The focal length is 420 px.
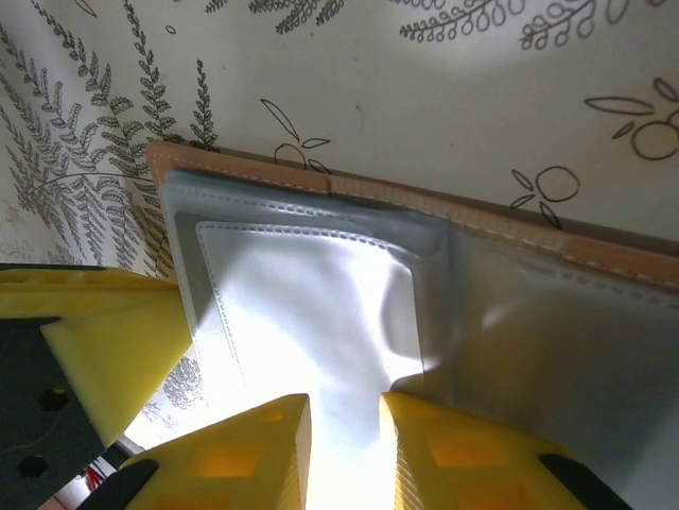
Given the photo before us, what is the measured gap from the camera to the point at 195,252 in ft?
0.34

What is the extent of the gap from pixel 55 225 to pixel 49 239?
0.02 m

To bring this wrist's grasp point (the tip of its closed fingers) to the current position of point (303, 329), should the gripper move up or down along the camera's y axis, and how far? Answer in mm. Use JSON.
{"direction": "up", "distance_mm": 18}

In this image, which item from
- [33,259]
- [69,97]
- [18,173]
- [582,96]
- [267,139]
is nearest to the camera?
[582,96]

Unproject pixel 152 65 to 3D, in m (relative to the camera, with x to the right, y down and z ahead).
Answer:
(-0.047, -0.046, 0.100)

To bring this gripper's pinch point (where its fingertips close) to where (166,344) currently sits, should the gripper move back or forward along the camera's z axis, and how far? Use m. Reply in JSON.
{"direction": "forward", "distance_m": 0.025}

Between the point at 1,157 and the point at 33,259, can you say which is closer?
the point at 1,157

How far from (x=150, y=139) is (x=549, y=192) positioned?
0.332ft

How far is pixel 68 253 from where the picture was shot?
185 mm

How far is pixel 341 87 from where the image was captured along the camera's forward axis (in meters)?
0.07

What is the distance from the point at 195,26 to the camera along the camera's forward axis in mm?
87

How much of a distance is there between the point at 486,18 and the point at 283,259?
57 mm

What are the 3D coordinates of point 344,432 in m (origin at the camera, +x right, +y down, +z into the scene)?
(0.000, 0.047, 0.109)

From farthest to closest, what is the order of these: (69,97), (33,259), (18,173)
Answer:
(33,259) → (18,173) → (69,97)

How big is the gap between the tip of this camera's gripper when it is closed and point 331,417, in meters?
0.02

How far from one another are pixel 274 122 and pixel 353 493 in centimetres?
10.7

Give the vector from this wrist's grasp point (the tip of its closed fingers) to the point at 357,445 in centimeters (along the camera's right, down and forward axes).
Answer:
(0.3, 1.5, 1.6)

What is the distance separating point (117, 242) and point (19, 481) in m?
0.08

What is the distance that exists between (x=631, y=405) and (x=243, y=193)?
8.0 centimetres

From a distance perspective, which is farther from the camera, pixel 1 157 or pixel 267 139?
pixel 1 157

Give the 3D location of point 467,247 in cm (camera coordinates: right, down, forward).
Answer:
(2.1, -0.1, 7.1)

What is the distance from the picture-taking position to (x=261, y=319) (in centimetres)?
10.4

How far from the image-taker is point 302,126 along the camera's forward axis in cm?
8.3

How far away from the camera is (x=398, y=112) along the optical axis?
7.1cm

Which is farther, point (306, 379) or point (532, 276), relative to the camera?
point (306, 379)

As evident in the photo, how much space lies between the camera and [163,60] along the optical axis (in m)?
0.10

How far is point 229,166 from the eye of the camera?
0.316ft
